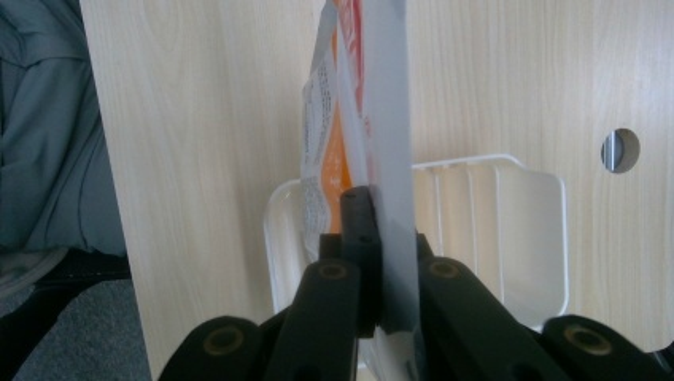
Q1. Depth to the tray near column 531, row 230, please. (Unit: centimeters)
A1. 29.9 cm.

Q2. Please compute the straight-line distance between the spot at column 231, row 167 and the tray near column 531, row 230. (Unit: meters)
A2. 0.273 m.

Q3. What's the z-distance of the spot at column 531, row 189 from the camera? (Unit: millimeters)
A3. 293 mm.

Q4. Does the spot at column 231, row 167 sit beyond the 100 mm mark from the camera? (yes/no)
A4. Yes.

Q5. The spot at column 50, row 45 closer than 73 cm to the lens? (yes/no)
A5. Yes.

